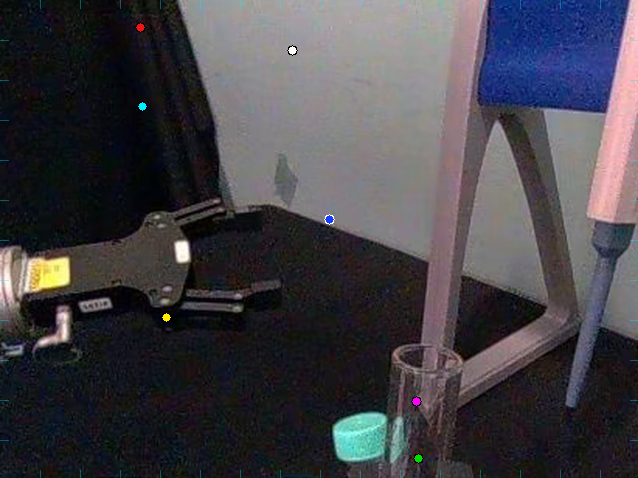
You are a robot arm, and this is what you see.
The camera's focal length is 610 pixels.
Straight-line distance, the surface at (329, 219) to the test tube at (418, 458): 0.686 metres.
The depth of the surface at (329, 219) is 0.816 metres.
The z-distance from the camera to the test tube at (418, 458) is 0.134 metres.
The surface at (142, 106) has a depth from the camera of 0.988 metres.
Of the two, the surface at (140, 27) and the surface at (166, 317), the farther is the surface at (140, 27).
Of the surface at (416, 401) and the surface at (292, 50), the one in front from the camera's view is the surface at (416, 401).
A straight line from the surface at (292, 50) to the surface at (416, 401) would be 0.672 metres long.
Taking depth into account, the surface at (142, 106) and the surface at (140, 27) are 0.115 metres apart.
